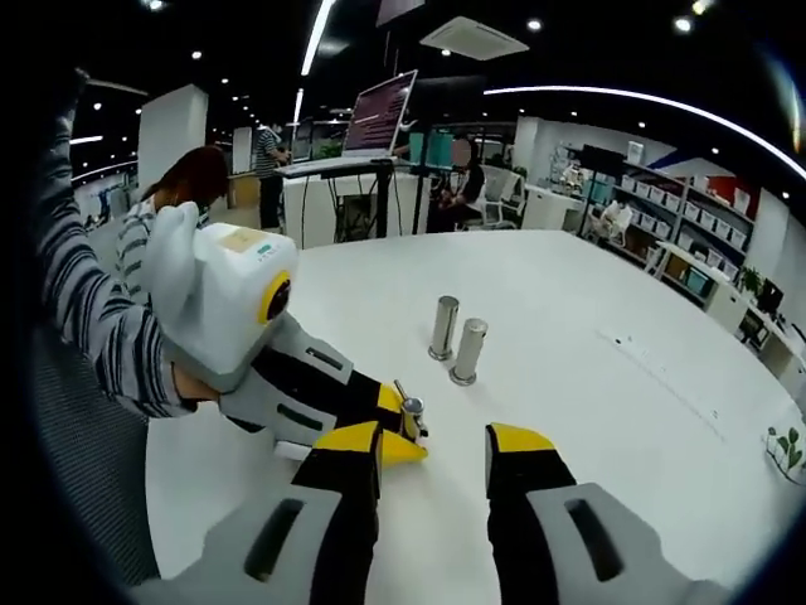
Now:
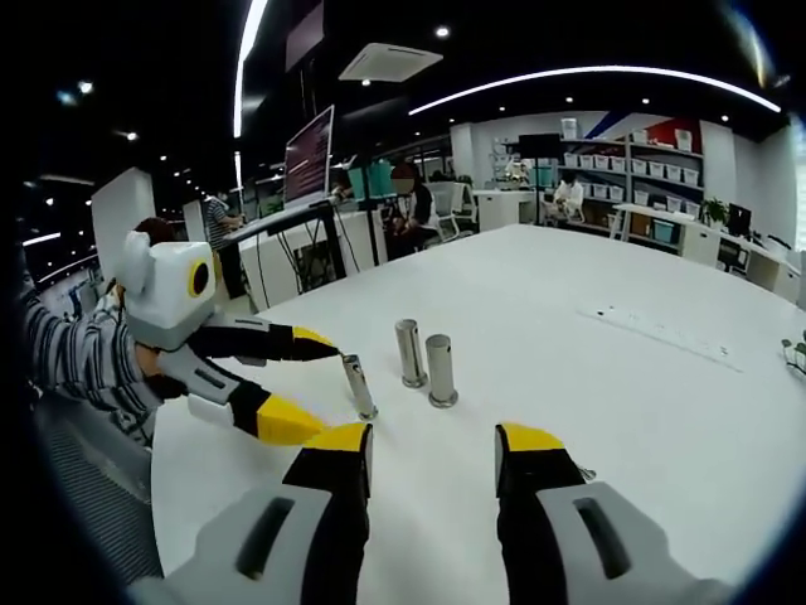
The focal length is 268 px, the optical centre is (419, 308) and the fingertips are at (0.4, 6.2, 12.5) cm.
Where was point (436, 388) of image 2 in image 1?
[460, 366]
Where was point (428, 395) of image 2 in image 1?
[450, 370]
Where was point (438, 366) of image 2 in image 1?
[469, 347]
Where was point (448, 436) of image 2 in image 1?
[462, 413]
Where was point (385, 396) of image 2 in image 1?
[408, 360]
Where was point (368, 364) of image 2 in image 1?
[398, 327]
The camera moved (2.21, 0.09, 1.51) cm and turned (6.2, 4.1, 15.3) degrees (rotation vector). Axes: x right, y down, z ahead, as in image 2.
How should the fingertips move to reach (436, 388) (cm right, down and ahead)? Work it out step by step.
Match in image 1: (460, 366)
Lens distortion: small
With the camera's turn undone = (460, 366) rotated by (-6.2, -4.1, -15.3) degrees = (460, 385)
Disparity in x = 460 - 436 = 24 px
Pixels from centre = 460 - 419 = 41 px
Depth = (focal length * move right - pixels from centre * move ahead) / disparity = (268 * 2.21 - 41 * 1.51) / 24 = (592.28 - 61.91) / 24 = 530.37 / 24 = 22.1 cm
Right of the camera ≈ 1.4 cm
Down from the camera ≈ 6.8 cm
Offset = (right, down, depth) - fingertips = (1.4, 6.8, 22.1) - (0.4, 6.2, 12.5) = (1.0, 0.6, 9.6) cm
Between the fingers? no
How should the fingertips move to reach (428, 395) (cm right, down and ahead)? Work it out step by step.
Match in image 1: (450, 370)
Lens distortion: small
With the camera's turn undone = (450, 370) rotated by (-6.2, -4.1, -15.3) degrees = (451, 392)
Disparity in x = 451 - 428 = 23 px
Pixels from centre = 451 - 419 = 32 px
Depth = (focal length * move right - pixels from centre * move ahead) / disparity = (268 * 2.21 - 32 * 1.51) / 23 = (592.28 - 48.32) / 23 = 543.96 / 23 = 23.7 cm
Right of the camera ≈ 0.8 cm
Down from the camera ≈ 8.0 cm
Offset = (right, down, depth) - fingertips = (0.8, 8.0, 23.7) - (0.4, 6.2, 12.5) = (0.4, 1.8, 11.2) cm
Between the fingers? no
